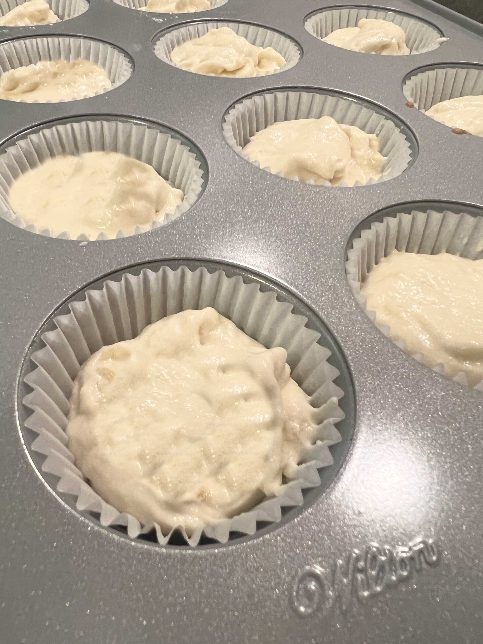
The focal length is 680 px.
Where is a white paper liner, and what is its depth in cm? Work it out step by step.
Position in the image: (129, 322)
Endpoints: (31, 371), (340, 390)
Size in the image = sqrt((340 - 31)^2 + (390 - 371)^2) = 310 px
Real size ≈ 7.1 cm
Depth = focal length * real size / size in the image = 680 * 7.1 / 310 = 15.6 cm
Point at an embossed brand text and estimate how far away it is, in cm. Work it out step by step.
Position in the image: (359, 576)
Endpoints: (291, 599), (437, 549)
Size in the image = sqrt((437 - 291)^2 + (599 - 549)^2) = 154 px
Real size ≈ 2.7 cm
Depth = focal length * real size / size in the image = 680 * 2.7 / 154 = 11.9 cm
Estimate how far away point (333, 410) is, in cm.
14.4
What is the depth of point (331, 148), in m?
0.214
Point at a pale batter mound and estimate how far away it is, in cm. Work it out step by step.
Position in the image: (187, 422)
Endpoints: (68, 431), (313, 410)
Size in the image = sqrt((313 - 68)^2 + (431 - 410)^2) = 246 px
Real size ≈ 5.2 cm
Depth = focal length * real size / size in the image = 680 * 5.2 / 246 = 14.4 cm
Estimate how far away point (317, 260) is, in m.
0.169
